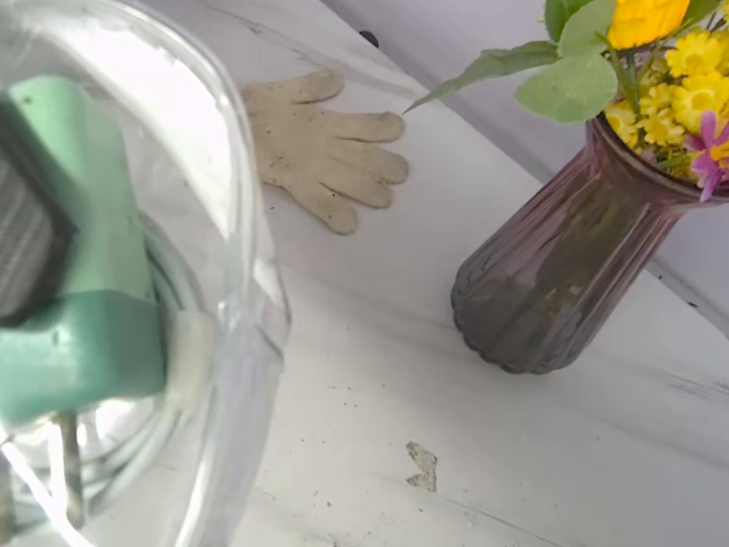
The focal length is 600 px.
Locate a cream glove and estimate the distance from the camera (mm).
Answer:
(324, 145), 574 mm

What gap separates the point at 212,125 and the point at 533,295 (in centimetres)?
39.1

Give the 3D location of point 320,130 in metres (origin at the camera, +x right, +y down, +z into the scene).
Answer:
(-0.047, -0.126, 0.581)

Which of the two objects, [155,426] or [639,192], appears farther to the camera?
[639,192]

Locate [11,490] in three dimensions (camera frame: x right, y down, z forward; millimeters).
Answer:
(-53, 31, 81)

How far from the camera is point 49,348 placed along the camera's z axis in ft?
0.240

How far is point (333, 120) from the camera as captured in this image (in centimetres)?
59.3

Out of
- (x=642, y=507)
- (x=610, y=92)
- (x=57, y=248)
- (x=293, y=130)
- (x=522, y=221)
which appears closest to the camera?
(x=57, y=248)

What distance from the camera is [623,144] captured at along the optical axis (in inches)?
13.05

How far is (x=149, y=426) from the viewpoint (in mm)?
83

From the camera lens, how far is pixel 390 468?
1.456 feet

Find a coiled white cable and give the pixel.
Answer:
(147, 453)

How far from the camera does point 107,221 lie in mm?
79

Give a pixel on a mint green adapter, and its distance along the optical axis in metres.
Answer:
(26,350), 0.073 metres

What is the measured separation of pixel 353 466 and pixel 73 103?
38.9cm

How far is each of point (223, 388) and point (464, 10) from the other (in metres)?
0.606

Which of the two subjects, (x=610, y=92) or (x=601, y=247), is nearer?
(x=610, y=92)

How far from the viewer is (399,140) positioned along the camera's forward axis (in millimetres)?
606

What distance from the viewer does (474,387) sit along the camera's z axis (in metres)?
0.493

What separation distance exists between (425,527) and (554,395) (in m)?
0.145
